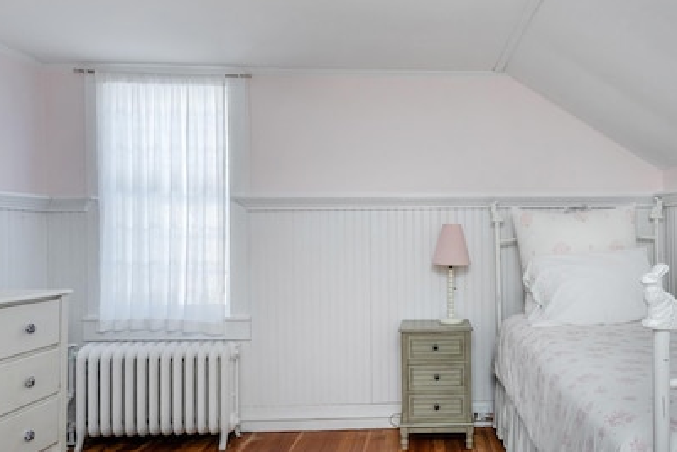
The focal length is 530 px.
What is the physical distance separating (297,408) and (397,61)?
84.7 inches

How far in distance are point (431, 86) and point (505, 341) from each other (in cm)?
161

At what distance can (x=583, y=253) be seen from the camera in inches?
106

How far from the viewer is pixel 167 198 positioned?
3.26 meters

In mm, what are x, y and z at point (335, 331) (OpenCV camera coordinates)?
(-14, 653, 3236)

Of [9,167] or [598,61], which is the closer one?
[598,61]

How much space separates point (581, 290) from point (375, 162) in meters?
1.43

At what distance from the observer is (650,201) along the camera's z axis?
3.15 m

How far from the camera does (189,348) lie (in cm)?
303

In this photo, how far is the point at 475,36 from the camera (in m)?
2.77

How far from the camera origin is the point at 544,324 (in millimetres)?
2483

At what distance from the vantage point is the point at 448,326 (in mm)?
2925

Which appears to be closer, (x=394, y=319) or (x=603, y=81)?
(x=603, y=81)

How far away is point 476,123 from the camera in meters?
3.28

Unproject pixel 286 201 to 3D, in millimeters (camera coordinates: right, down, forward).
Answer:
(-305, -138, 3286)

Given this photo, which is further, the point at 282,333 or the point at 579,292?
the point at 282,333

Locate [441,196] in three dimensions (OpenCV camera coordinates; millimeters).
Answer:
(631, -173, 3206)

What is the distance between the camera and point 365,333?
3.22 metres

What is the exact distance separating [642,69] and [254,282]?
2.34 metres

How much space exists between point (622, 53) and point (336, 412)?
2.43 m

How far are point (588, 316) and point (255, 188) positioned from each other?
6.63 ft
